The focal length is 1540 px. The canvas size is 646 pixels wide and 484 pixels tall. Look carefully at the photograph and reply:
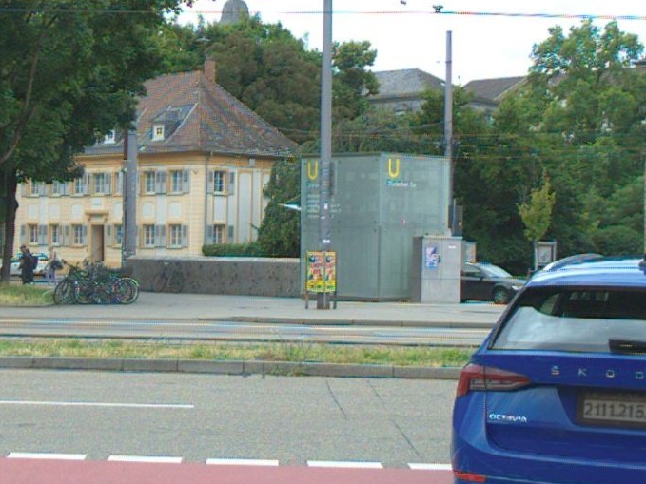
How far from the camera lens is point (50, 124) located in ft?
131

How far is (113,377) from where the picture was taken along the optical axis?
15.9 metres

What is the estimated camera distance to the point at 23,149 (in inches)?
1695

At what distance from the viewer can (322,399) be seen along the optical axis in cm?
1444

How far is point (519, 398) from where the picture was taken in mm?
7147

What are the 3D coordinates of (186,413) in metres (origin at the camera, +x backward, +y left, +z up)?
(-13.26, 1.17, -1.41)

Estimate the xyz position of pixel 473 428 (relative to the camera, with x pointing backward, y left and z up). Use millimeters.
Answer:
(-7261, -683, -820)

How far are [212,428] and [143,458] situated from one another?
5.85ft

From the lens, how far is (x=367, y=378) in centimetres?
1636

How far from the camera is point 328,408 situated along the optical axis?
13793mm

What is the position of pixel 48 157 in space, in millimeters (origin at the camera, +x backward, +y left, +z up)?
(-44068, 7965, 2340)

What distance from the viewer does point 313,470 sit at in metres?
10.4

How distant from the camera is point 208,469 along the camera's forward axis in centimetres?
1024
